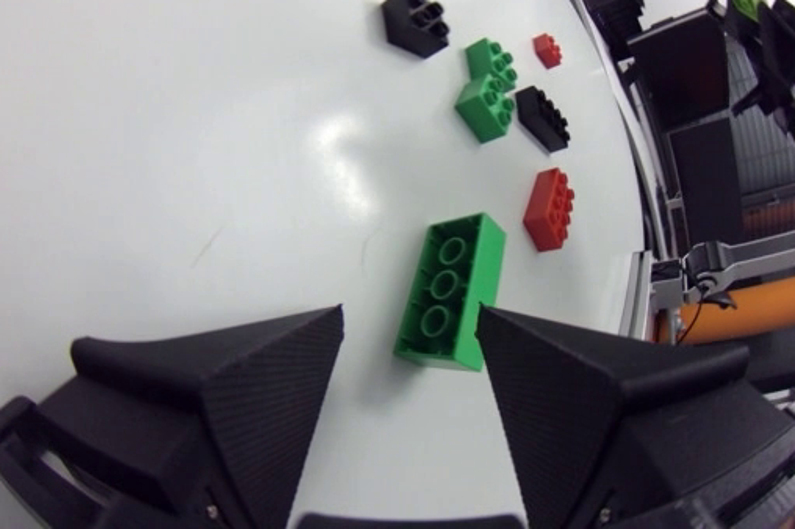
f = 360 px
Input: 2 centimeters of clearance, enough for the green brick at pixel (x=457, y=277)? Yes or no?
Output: No
